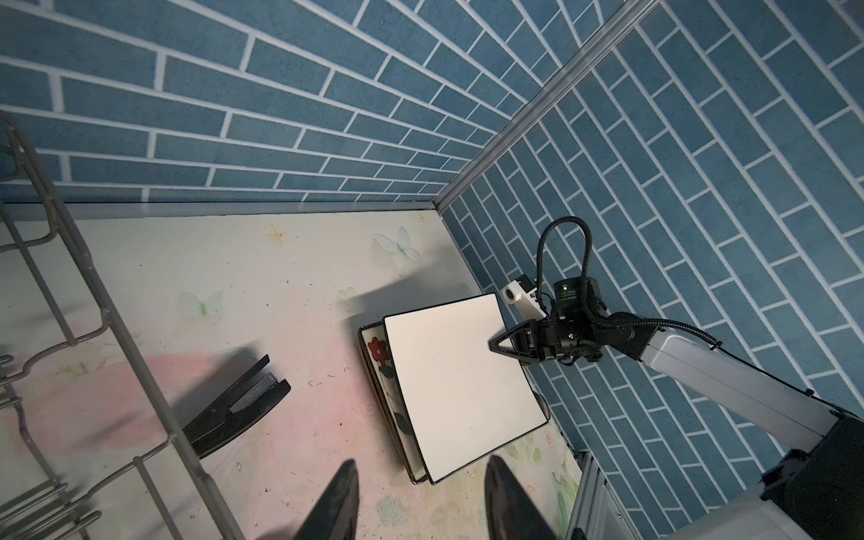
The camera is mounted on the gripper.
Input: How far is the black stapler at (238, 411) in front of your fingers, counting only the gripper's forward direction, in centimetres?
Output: 15.6 centimetres along the approach axis.
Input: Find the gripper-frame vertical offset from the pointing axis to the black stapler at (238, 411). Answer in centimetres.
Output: You'd move 14.9 centimetres down.
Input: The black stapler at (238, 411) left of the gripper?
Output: yes
